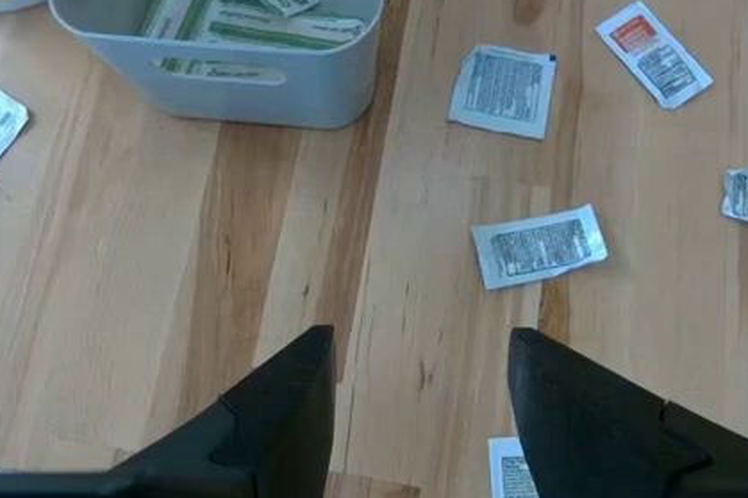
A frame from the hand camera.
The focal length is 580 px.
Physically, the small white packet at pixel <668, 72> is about 2.4 in in length.
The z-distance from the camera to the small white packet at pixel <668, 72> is 12.1 in.
